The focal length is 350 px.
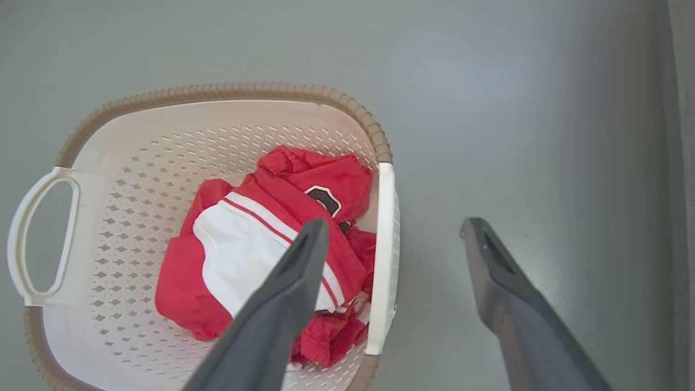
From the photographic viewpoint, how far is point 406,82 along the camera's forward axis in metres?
0.391

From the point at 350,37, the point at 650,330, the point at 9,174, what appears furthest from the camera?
the point at 9,174

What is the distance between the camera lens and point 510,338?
7.0 cm

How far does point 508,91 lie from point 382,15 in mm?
186

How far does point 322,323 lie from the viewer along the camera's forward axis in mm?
292

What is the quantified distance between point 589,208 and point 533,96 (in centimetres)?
12.7

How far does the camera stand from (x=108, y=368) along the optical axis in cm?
27.8

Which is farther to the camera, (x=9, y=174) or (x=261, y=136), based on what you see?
(x=9, y=174)

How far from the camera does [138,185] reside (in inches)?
13.70

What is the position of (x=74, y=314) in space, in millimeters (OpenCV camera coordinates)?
(-224, 98, 295)

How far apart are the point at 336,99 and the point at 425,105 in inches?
6.23

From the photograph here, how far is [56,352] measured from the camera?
0.874 ft

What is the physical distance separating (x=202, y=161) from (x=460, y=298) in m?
0.295

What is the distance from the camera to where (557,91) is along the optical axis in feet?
1.092

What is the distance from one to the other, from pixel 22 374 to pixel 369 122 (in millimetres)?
566

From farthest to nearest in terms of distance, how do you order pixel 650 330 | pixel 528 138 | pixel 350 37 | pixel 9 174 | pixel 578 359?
pixel 9 174 > pixel 350 37 > pixel 528 138 > pixel 650 330 > pixel 578 359

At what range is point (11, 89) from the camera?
0.636 m

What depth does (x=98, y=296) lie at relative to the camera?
316 millimetres

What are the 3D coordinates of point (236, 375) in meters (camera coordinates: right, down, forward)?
(-0.019, 0.032, 0.061)

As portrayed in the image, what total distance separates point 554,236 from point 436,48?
24.3 centimetres

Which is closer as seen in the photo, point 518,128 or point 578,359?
point 578,359

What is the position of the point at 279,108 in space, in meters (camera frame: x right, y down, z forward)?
(-0.056, -0.072, 0.292)

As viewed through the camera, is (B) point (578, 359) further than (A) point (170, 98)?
No
